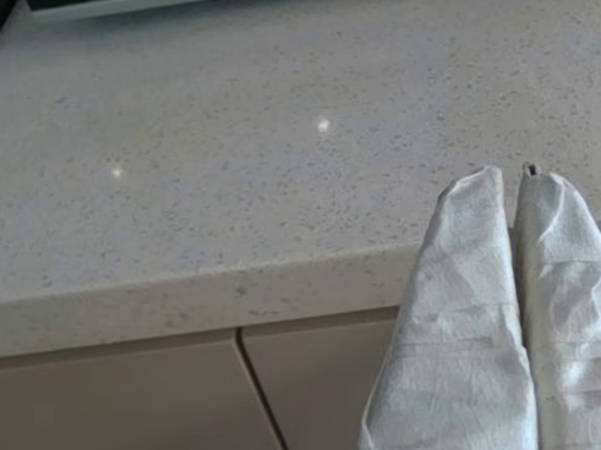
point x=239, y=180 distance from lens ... 40.2 cm
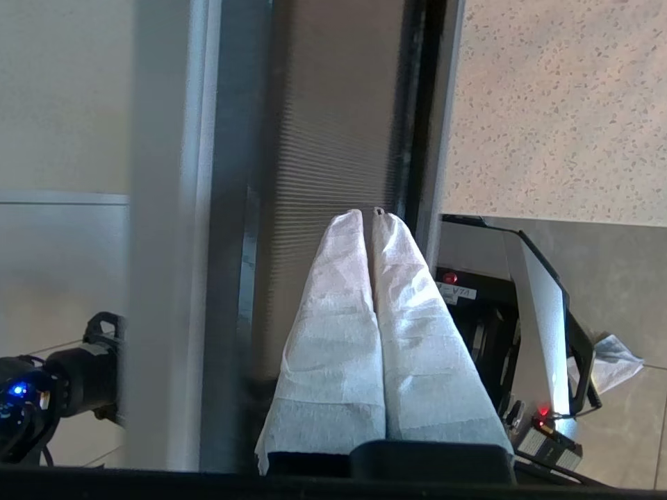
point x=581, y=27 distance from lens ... 31.6 cm
